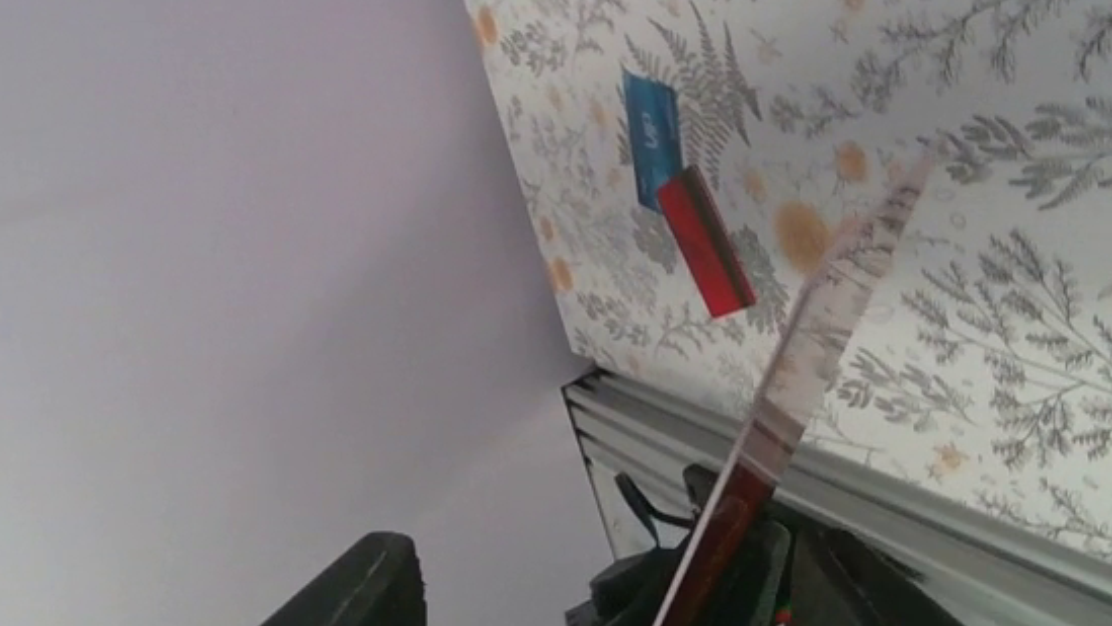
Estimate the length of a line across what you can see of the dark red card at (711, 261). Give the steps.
Physical size ~ 8.4 cm
Endpoints: (675, 177), (733, 311)
Size in pixels = sqrt((733 - 675)**2 + (311 - 177)**2) = 146 px
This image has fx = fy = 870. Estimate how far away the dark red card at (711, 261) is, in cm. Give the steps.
Distance from the camera = focal length * physical size / size in pixels = 870 * 8.4 / 146 = 50.1 cm
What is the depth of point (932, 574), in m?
0.419
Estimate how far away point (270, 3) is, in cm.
65.5
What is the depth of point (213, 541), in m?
0.661
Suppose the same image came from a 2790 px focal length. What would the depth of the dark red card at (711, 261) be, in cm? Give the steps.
Distance from the camera = focal length * physical size / size in pixels = 2790 * 8.4 / 146 = 160.5 cm
